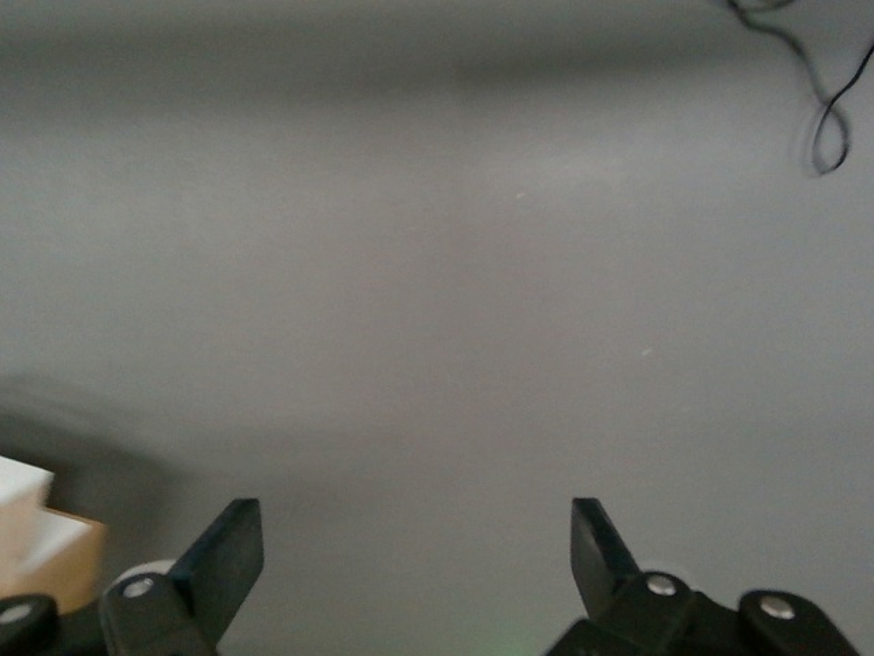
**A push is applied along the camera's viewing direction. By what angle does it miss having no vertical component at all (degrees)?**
82 deg

